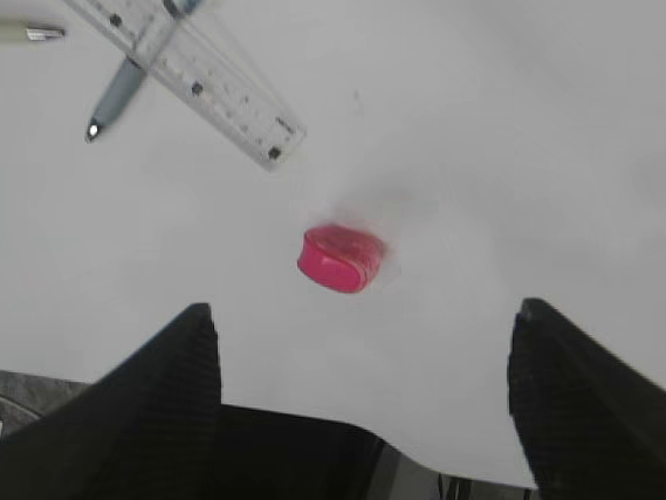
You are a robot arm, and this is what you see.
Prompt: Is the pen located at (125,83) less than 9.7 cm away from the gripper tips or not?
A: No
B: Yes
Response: A: No

